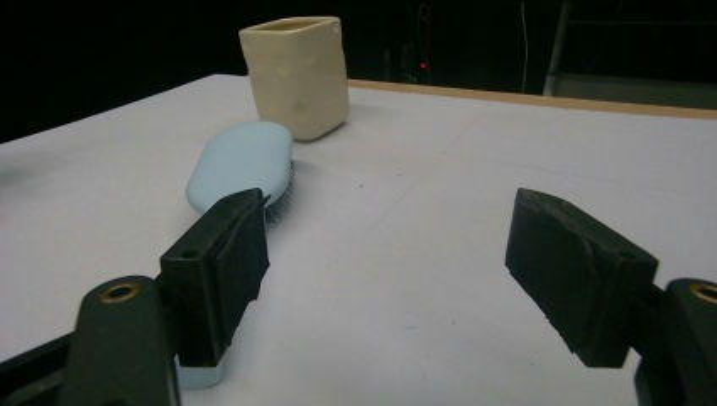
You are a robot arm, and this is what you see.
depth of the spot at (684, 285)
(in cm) 6.4cm
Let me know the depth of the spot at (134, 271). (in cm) 23.2cm
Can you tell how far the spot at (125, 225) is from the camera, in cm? 27.6cm
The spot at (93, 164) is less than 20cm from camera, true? No
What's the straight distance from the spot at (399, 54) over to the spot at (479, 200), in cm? 176.8cm
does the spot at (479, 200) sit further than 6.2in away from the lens Yes
